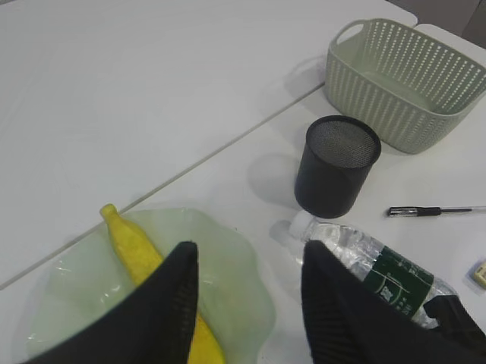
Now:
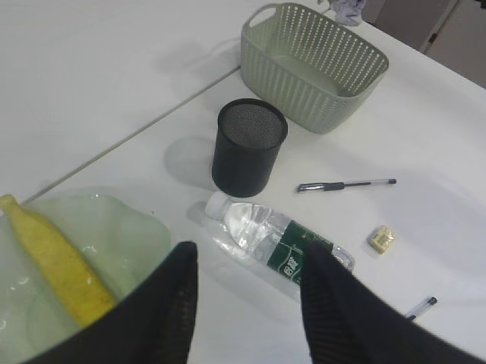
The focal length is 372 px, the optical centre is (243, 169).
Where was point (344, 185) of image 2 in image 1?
[441, 210]
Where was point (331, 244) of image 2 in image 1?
[431, 276]
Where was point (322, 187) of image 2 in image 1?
[415, 212]
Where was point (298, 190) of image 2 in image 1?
[388, 214]
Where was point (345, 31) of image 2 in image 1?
[439, 46]
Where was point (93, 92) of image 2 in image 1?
[182, 110]
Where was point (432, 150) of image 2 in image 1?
out of view
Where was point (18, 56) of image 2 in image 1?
[117, 77]
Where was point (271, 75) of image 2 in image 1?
[359, 92]
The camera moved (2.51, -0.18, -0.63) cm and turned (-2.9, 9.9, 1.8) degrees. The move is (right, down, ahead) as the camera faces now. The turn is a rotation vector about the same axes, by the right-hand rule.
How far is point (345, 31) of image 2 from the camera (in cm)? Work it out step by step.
Same point in image 1: (439, 46)
Lens distortion: small
With the camera's turn undone = (439, 46) rotated by (2.9, -9.9, -1.8) degrees = (362, 29)
Disparity in x = 362 - 345 = 17 px
Pixels from centre = 362 - 243 = 119 px
Depth = (focal length × move right - pixels from centre × move ahead) / disparity = (372 × 2.51 - 119 × (-0.63)) / 17 = (933.72 - (-74.97)) / 17 = 1008.69 / 17 = 59.3 cm
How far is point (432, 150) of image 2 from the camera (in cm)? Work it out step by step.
Same point in image 1: out of view, so can't triangulate
Depth by eye ≈ 59.7 cm
